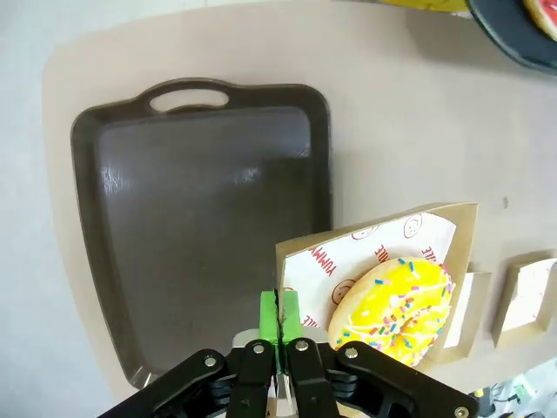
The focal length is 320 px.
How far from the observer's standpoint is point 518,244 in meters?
0.361

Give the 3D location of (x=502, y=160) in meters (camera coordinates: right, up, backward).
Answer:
(0.293, 0.069, -0.333)

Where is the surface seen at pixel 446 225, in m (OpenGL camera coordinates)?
(0.099, -0.007, -0.168)

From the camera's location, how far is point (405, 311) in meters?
0.160

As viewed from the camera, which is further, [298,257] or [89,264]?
[89,264]

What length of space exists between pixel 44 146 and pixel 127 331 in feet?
0.898

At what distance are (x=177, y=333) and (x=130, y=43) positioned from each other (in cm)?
36.7

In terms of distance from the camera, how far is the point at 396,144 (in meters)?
0.330

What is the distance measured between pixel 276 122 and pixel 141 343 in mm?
343

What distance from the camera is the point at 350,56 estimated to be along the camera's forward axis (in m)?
0.308

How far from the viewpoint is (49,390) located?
937mm

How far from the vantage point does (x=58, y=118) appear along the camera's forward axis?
0.319m

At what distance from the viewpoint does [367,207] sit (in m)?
0.347

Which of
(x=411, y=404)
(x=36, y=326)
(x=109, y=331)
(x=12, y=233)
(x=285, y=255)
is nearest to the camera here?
(x=411, y=404)

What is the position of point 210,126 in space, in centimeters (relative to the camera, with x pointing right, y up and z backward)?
(-7.2, 9.3, -32.4)

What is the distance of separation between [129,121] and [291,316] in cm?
30.2

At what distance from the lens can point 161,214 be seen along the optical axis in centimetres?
34.5

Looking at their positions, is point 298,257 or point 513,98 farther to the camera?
point 513,98

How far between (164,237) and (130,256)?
57 mm

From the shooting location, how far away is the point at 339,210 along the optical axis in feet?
1.138

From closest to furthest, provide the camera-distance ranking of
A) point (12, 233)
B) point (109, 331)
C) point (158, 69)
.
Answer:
1. point (158, 69)
2. point (109, 331)
3. point (12, 233)

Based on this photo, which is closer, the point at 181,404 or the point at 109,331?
the point at 181,404
